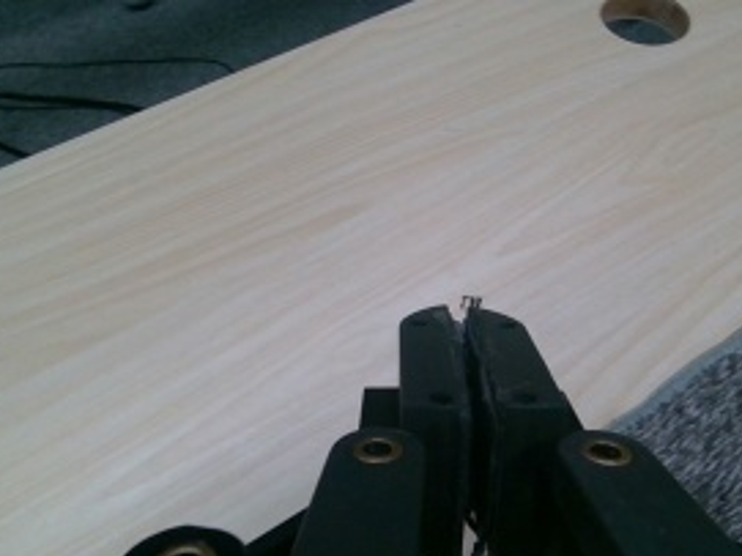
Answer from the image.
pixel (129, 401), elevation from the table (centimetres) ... 0.0
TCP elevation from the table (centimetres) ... 10.7
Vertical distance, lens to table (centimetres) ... 21.1
